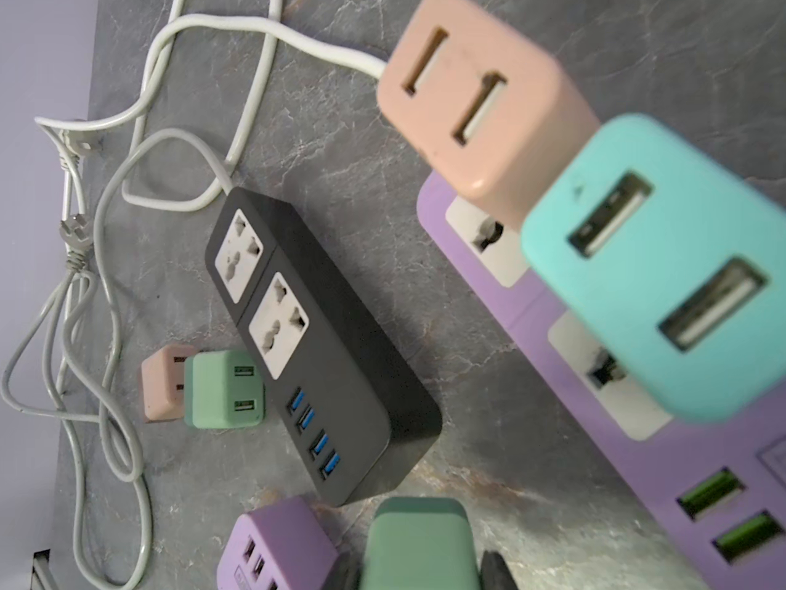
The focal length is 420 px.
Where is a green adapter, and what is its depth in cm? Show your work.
Location: (222, 378)
Edges: (223, 351), (223, 428)
Span in pixels = 428 - 351 = 77 px
Physical span ~ 4.0 cm
Distance = focal length * physical span / span in pixels = 420 * 4.0 / 77 = 21.8 cm
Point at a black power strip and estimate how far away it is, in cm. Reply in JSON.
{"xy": [353, 404], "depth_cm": 15.6}
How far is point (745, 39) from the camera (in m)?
0.11
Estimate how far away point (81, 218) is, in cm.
42.7
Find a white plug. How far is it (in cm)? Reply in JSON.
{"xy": [620, 393], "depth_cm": 10.0}
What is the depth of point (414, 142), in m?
0.09
